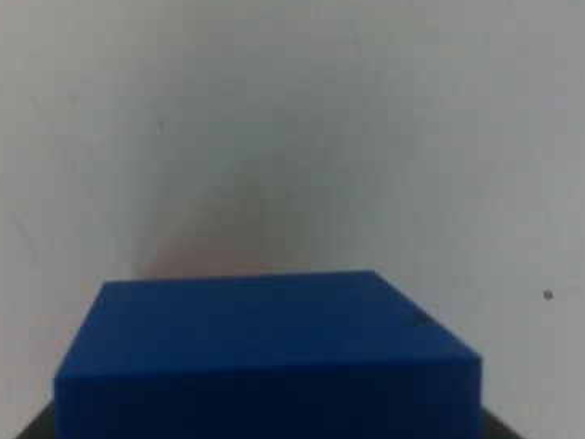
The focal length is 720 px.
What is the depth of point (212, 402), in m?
0.10
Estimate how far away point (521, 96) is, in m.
0.26
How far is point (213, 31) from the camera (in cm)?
24.1
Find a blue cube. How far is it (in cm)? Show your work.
Location: (266, 386)
Endpoints: (55, 408), (481, 408)
Size in the image = 481 - 55 = 426 px
True size ≈ 5.7 cm
Distance = focal length · true size / size in the image = 720 · 5.7 / 426 = 9.6 cm
